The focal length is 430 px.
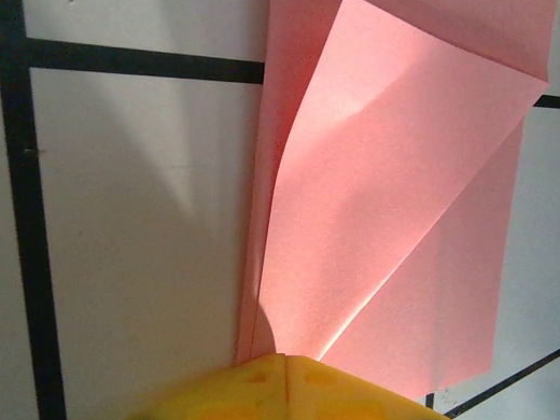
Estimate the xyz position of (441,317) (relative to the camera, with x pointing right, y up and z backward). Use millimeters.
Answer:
(48, -32, -125)

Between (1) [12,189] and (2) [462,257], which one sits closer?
(1) [12,189]

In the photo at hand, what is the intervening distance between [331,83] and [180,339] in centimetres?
5.8

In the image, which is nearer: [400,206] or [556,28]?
[400,206]

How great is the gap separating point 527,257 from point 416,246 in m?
0.06

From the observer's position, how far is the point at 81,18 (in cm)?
6.3

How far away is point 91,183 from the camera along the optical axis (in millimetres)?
67

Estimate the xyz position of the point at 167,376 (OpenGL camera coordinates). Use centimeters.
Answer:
(-2.1, -3.2, -7.9)

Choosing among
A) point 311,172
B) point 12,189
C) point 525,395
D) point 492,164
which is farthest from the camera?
point 525,395

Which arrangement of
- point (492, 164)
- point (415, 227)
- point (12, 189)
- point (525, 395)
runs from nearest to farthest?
point (12, 189) < point (415, 227) < point (492, 164) < point (525, 395)

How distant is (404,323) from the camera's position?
115 millimetres

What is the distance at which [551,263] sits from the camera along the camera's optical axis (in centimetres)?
16.1

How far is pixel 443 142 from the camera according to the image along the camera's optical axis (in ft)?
0.35

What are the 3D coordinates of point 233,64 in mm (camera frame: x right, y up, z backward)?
(-9, 26, -78)

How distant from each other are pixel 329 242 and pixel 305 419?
38mm

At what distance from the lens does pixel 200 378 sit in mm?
83

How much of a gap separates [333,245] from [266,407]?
38mm

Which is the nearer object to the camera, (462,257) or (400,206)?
(400,206)

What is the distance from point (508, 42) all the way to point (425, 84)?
0.04 meters

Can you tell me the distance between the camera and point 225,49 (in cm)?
7.7

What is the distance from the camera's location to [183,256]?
0.08 meters

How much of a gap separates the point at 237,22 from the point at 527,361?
0.528ft

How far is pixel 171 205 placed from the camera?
0.247 feet
